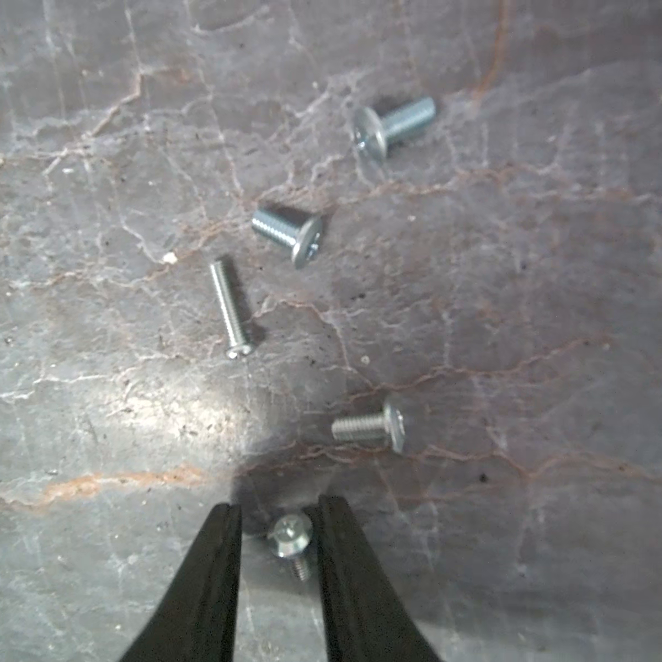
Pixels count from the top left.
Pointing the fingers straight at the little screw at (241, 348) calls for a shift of 1.0 cm left and 4.2 cm up.
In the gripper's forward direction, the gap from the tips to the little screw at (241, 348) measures 1.5 cm.
